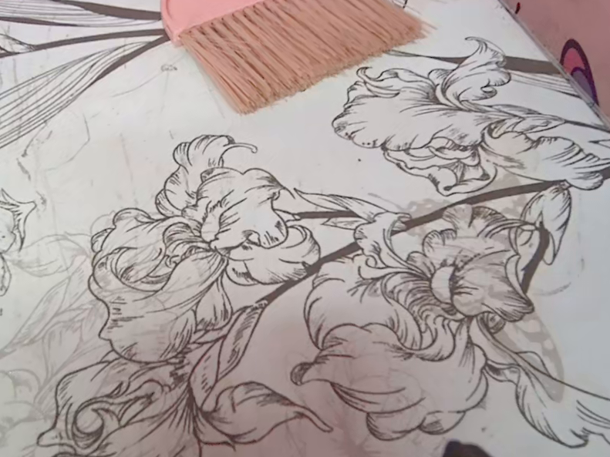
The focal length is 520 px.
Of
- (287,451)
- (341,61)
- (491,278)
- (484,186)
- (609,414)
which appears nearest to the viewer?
(287,451)

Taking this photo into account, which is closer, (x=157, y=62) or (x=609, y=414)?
(x=609, y=414)

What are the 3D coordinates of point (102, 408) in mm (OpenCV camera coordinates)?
(-69, 56, 169)

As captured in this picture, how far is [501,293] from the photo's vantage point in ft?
0.717

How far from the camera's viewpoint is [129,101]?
0.800 ft

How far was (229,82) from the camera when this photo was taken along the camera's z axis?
0.258 m

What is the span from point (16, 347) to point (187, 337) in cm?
6.2

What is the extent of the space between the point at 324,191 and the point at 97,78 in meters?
0.129

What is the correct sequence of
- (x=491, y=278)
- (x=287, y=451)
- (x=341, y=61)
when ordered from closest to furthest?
(x=287, y=451), (x=491, y=278), (x=341, y=61)

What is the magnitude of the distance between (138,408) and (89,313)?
0.038m

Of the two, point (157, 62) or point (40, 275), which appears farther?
point (157, 62)

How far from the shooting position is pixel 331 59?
26.9 centimetres

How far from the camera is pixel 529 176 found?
0.828 ft

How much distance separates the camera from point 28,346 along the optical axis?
17.4 centimetres

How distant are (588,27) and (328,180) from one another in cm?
20.8

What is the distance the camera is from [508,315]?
0.700 feet

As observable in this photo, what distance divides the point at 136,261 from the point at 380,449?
10.5 cm

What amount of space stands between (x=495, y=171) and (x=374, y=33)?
0.092 meters

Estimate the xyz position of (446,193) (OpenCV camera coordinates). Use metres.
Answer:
(0.057, -0.015, 0.241)

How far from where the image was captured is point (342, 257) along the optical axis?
0.216 meters

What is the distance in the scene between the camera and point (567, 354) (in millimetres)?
209

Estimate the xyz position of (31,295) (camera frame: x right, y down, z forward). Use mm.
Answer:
(-105, 24, 184)

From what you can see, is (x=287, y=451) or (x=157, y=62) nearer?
(x=287, y=451)
